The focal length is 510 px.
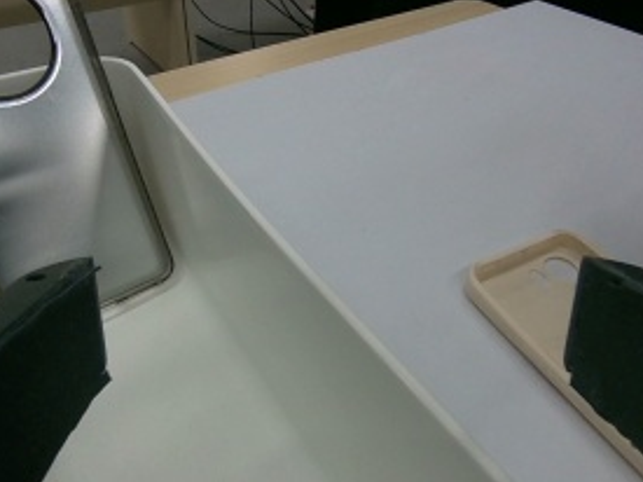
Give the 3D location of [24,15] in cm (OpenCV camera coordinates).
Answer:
(-84.4, -64.2, 138.8)

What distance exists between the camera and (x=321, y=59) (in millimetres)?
524

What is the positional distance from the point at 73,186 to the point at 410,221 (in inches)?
7.52

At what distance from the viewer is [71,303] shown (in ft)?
0.263

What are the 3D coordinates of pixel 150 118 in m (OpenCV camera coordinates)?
(-0.077, -0.055, 0.225)

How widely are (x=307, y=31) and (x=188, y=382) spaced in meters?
1.921

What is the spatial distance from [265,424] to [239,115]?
0.260 meters

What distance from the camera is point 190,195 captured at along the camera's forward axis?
21.0cm

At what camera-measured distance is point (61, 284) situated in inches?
3.13

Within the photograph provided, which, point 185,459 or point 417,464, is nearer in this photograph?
point 417,464

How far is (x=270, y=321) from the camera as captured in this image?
18.3cm

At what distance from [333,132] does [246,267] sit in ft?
0.747

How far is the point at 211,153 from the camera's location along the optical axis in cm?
35.9

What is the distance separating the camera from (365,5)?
1499 millimetres

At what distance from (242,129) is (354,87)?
116mm

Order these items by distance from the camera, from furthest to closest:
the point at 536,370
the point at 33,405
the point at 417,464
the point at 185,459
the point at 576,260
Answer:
the point at 576,260 > the point at 536,370 > the point at 185,459 > the point at 417,464 > the point at 33,405

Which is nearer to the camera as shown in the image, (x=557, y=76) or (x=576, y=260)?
(x=576, y=260)

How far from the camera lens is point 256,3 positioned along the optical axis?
1.894 metres

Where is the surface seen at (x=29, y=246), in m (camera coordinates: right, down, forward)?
(-0.131, 0.003, 0.219)

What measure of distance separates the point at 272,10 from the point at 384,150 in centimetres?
176.0

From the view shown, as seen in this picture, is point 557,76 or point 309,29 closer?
point 557,76

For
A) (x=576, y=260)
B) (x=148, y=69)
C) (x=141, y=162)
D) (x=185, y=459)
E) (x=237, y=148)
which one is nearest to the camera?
(x=185, y=459)

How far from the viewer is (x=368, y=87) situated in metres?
0.442
